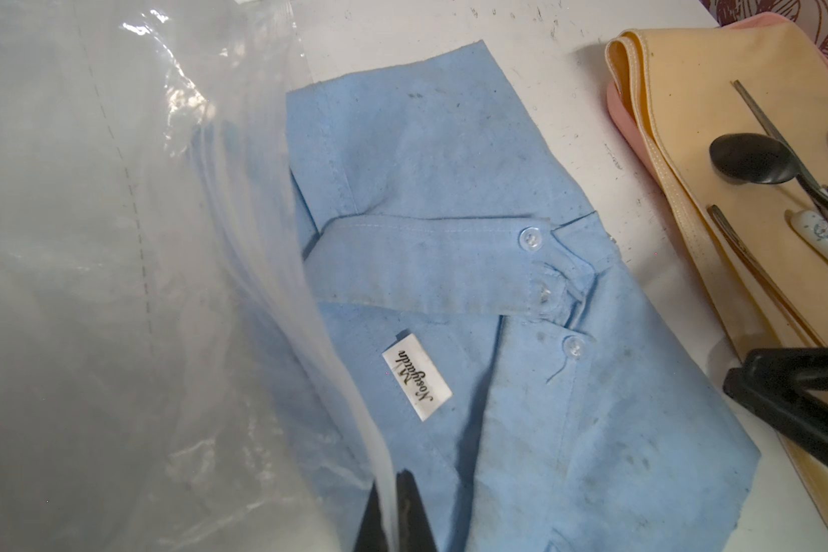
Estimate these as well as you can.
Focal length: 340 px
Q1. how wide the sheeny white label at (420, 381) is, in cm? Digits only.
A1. 1.7

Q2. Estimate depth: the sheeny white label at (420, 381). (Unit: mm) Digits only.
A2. 148

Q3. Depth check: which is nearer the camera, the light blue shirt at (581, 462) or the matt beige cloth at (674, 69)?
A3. light blue shirt

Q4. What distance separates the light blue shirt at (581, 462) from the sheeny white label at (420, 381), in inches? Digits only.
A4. 3.1

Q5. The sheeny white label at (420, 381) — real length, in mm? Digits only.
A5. 32

